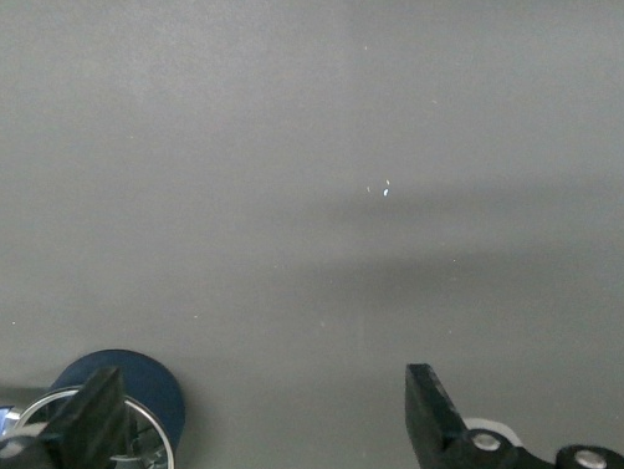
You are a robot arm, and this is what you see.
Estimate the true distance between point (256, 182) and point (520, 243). Approximately 29.6cm
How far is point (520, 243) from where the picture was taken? Approximately 53.6cm
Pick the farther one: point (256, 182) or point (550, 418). Point (550, 418)
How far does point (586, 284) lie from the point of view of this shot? Approximately 55.2cm
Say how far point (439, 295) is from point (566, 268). Approximately 14.4cm
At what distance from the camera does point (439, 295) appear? Approximately 55.1cm
